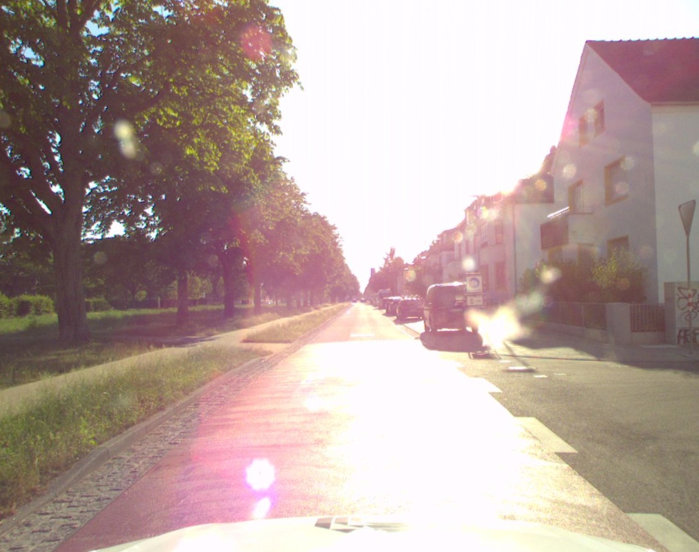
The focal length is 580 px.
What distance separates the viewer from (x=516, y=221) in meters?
38.3

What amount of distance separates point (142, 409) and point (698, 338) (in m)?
14.2

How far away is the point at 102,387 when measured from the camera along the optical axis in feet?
28.3

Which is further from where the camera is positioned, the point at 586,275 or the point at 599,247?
the point at 599,247

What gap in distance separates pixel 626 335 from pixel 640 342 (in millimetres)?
415

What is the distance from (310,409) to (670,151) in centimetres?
1717

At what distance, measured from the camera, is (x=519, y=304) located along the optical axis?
25.6 m

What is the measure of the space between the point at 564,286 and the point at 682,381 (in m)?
11.7

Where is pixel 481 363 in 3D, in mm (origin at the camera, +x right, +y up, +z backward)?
(2857, -1872, -12452)

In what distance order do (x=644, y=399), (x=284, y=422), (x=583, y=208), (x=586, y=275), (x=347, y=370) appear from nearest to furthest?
(x=284, y=422), (x=644, y=399), (x=347, y=370), (x=586, y=275), (x=583, y=208)

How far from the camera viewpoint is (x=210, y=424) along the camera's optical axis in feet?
22.7

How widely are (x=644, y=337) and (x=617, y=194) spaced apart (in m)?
8.66

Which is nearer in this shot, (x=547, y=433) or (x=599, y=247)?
(x=547, y=433)

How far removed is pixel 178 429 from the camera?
678 centimetres

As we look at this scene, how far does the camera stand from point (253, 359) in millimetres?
13565

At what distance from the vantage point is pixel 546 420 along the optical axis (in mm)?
7022

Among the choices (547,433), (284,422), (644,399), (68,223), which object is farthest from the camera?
(68,223)

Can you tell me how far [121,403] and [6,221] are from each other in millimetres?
11801

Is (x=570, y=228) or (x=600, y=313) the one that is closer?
(x=600, y=313)

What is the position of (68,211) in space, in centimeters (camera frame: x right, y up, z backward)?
(-781, 176, -1636)

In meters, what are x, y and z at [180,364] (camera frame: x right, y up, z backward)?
(-3.37, -1.76, -11.61)

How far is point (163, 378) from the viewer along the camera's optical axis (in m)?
9.71

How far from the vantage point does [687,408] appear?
768 cm
